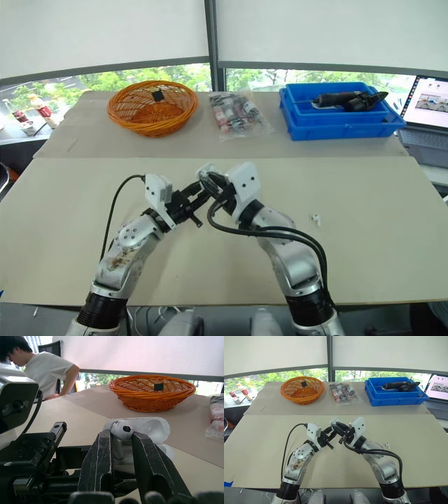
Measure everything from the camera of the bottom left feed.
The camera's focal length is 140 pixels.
(1) For my lab report, what is the width of the white earbud located at x=120, y=429?
Solution: About 1.7 centimeters.
(2) How far do you reckon the person located at x=43, y=369 is from the white earbud located at x=120, y=429?
Solution: About 120.8 centimeters.
